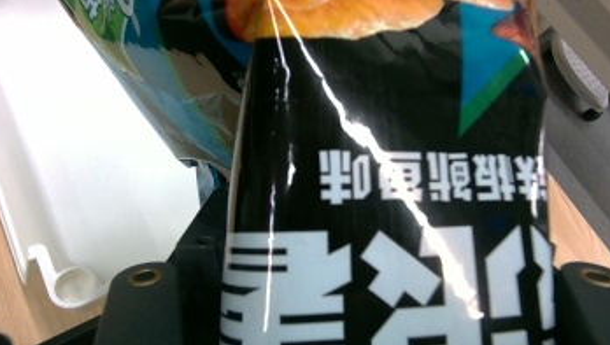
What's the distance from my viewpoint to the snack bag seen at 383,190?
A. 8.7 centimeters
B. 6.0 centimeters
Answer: B
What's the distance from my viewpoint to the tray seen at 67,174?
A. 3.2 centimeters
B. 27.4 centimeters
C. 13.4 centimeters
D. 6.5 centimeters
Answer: B
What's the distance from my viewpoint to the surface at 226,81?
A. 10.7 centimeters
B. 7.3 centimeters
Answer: B
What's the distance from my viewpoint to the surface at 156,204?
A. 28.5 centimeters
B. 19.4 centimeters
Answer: A
